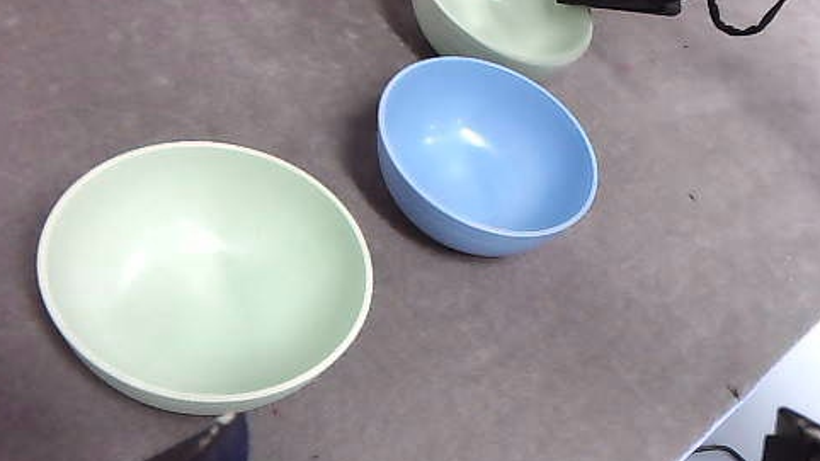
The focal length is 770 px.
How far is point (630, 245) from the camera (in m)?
0.54
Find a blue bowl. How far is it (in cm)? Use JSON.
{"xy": [489, 162], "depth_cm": 51.6}
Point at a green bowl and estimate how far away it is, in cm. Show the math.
Position in the image: (205, 276)
Endpoints: (86, 361), (320, 185)
Apparent span = √((320 - 86)² + (361 - 185)²) = 293 px
True span ≈ 13.7 cm
Depth = focal length · true span / apparent span = 770 · 13.7 / 293 = 36.0 cm
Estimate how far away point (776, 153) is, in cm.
67.3
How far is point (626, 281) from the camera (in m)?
0.52
